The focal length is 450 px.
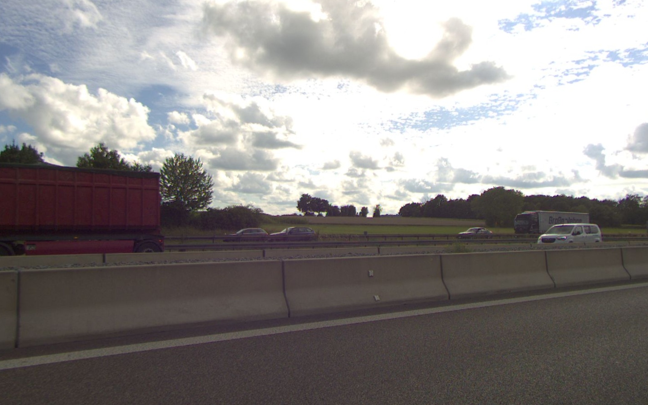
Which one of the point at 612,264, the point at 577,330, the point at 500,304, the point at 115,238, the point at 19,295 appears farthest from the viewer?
the point at 115,238

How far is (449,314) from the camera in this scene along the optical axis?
704cm

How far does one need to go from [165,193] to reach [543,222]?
212 ft

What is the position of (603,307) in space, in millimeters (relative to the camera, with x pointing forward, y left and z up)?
(7950, -4800, -1746)

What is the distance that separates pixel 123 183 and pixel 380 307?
1362 centimetres

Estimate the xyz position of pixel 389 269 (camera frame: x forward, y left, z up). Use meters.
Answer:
(8.15, -1.18, -1.17)

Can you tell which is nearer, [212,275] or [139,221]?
[212,275]

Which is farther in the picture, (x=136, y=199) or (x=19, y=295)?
(x=136, y=199)

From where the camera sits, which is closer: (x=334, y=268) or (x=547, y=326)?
(x=547, y=326)

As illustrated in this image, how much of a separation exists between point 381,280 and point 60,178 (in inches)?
544

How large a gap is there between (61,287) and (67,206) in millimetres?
12898

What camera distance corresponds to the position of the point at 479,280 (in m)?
9.33

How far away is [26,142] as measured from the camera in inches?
1608

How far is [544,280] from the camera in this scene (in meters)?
10.5

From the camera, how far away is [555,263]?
11141 millimetres

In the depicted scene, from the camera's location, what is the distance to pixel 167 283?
19.4 ft

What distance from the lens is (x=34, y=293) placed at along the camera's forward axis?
16.4 ft

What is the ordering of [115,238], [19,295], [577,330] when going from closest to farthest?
[19,295] < [577,330] < [115,238]

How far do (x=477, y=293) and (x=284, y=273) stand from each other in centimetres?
420

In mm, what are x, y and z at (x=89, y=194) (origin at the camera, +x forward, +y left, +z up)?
(16706, 9074, 300)

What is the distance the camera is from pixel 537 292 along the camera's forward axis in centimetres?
923

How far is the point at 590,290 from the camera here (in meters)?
9.87

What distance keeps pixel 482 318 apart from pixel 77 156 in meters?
46.3
